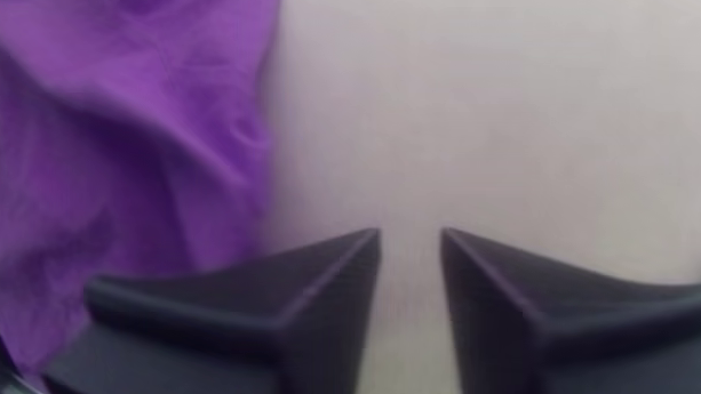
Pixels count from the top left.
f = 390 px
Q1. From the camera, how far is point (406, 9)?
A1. It's 143 mm away.

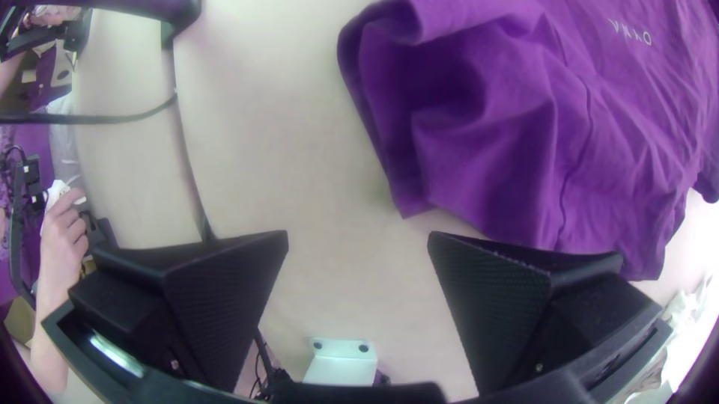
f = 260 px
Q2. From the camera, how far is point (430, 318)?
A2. It's 152 mm away.

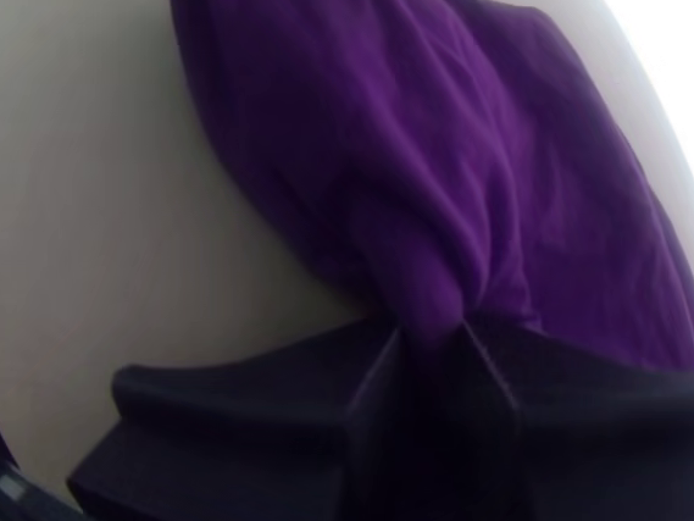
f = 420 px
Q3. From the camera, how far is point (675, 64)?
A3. It's 258 mm away.

